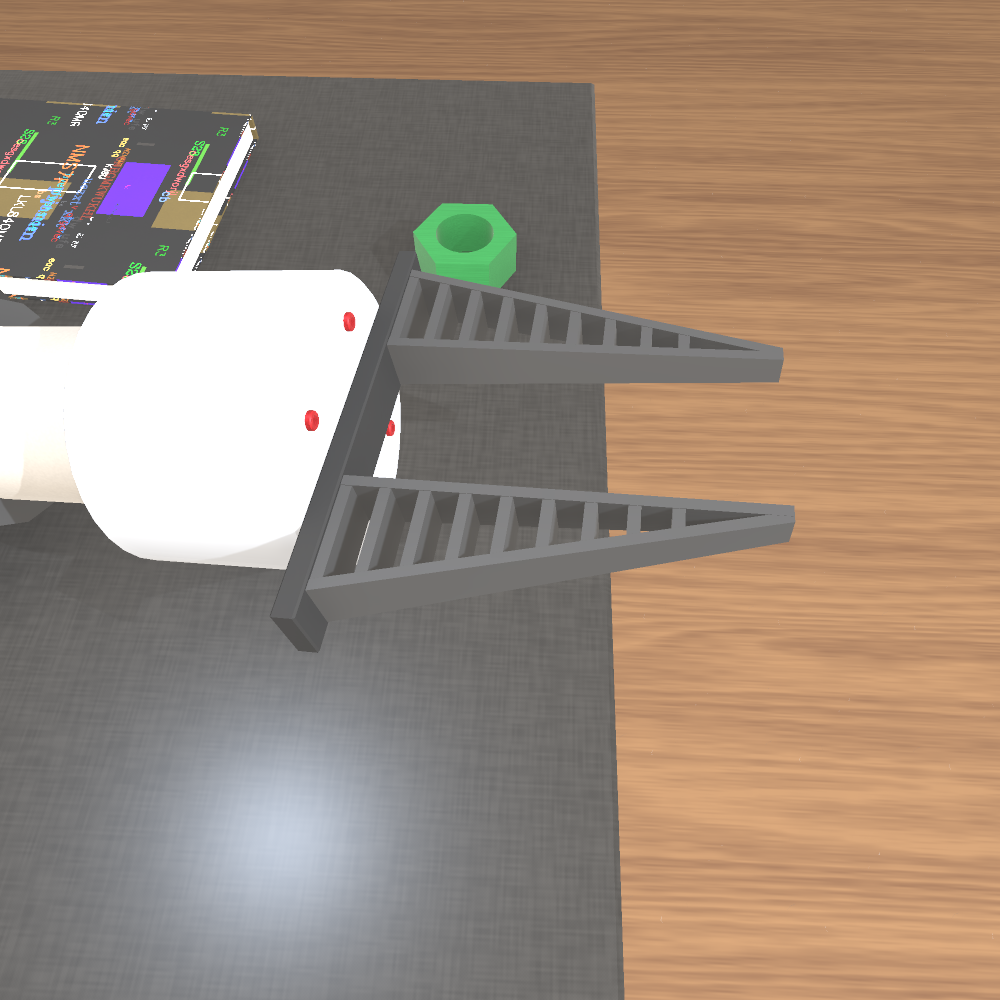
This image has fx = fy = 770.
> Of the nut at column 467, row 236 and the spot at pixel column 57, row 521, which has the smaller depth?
spot at pixel column 57, row 521
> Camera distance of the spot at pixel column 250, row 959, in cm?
20.7
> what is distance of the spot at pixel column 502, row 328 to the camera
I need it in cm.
21.4
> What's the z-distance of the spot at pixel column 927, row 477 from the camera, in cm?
107.3
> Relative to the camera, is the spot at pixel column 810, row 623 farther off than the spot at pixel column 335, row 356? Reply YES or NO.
YES
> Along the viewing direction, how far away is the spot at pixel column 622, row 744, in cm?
88.2
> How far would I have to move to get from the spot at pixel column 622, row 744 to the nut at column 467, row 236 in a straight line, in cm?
68.5
